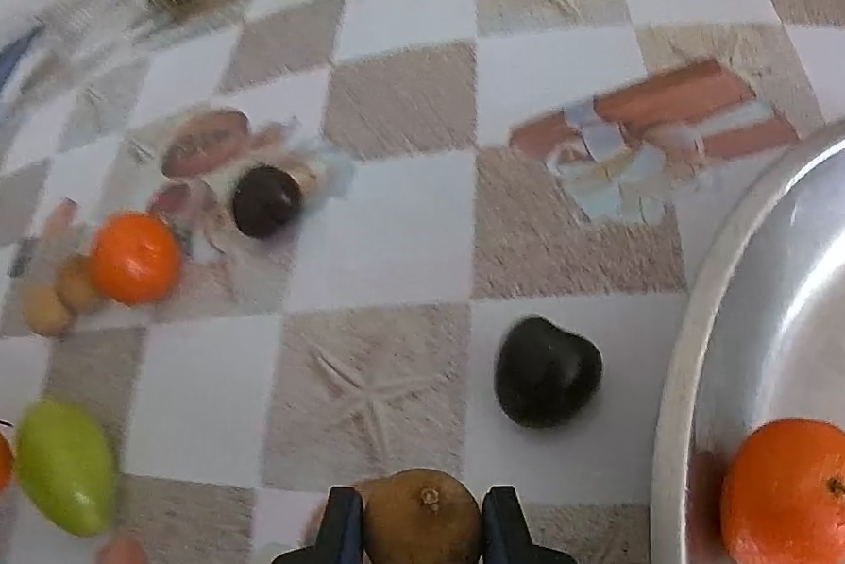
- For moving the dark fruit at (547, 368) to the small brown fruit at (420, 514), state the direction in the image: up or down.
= down
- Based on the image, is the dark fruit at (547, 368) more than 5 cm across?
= no
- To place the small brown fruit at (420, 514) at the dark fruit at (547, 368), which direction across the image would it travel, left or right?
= right
